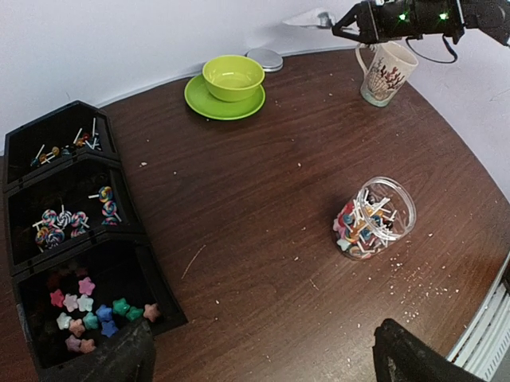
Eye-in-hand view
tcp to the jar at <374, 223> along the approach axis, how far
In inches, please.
around 8.3 inches

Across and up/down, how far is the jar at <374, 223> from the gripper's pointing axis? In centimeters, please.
right by 13.8 centimeters / down by 7.0 centimeters

